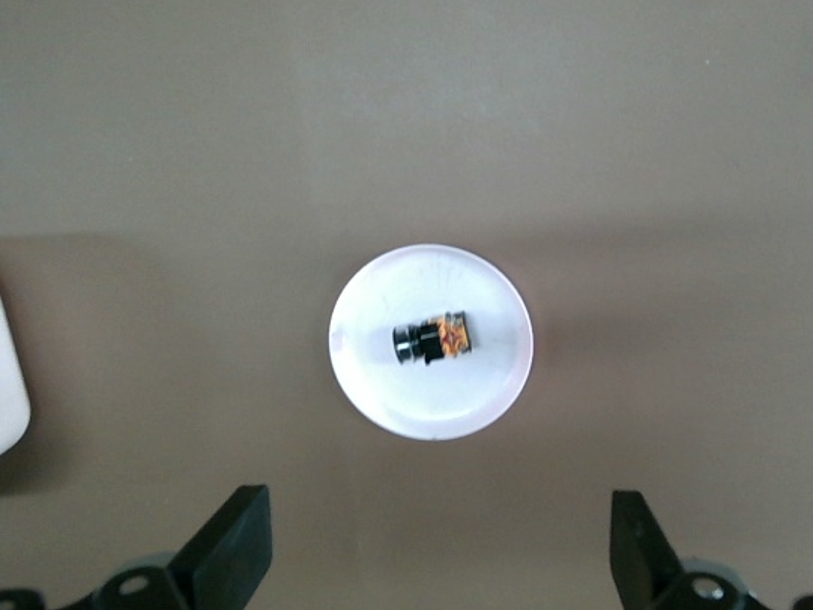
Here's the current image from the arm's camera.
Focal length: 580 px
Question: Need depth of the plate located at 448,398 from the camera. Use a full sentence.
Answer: Along the camera's viewing axis, the plate located at 448,398 is 21.8 inches out.

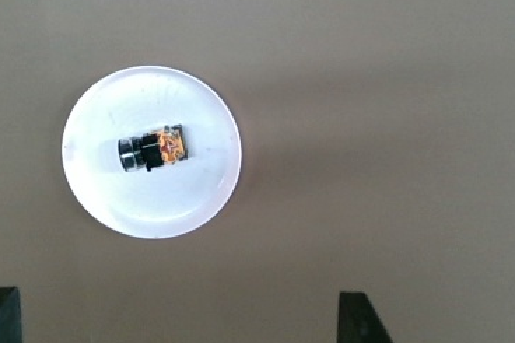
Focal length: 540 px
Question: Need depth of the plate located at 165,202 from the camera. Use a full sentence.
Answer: Along the camera's viewing axis, the plate located at 165,202 is 23.0 inches out.

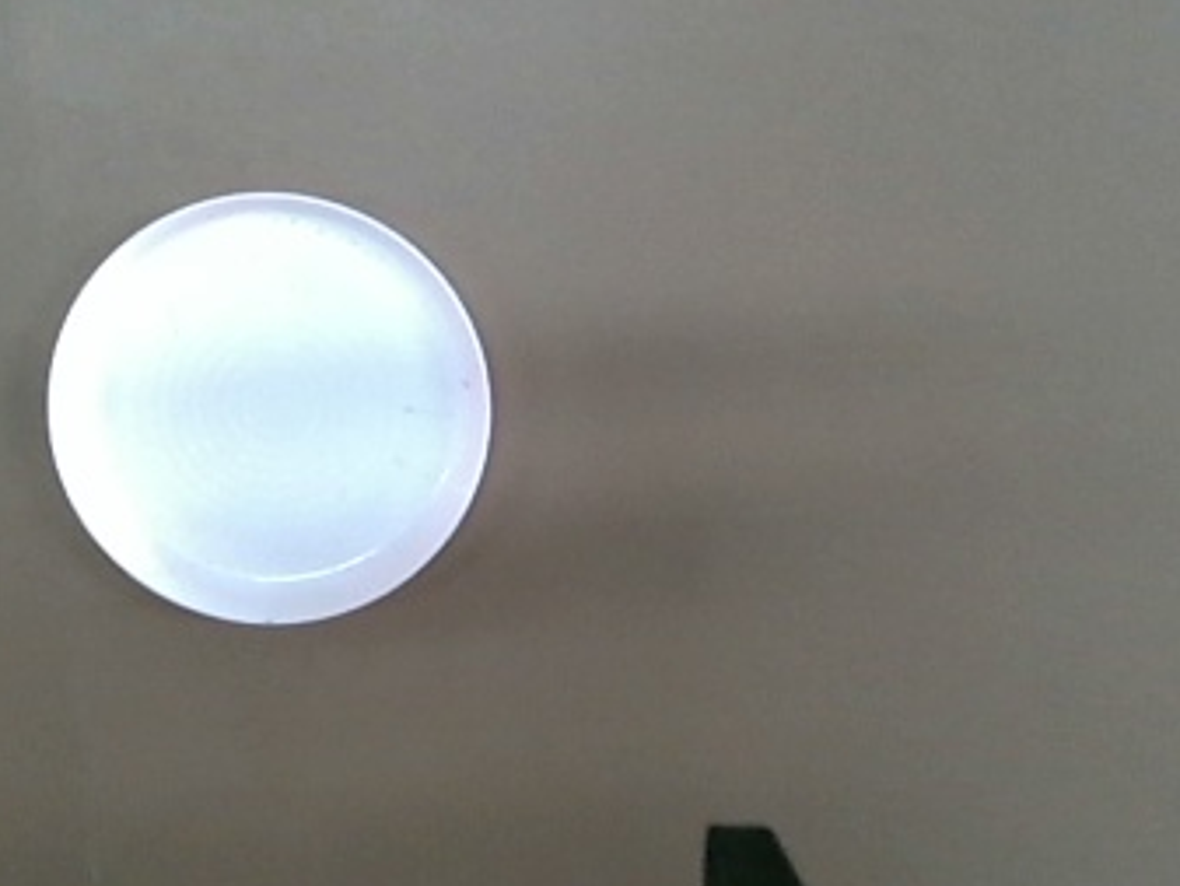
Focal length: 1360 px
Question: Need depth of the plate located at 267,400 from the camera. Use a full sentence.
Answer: Along the camera's viewing axis, the plate located at 267,400 is 23.0 inches out.

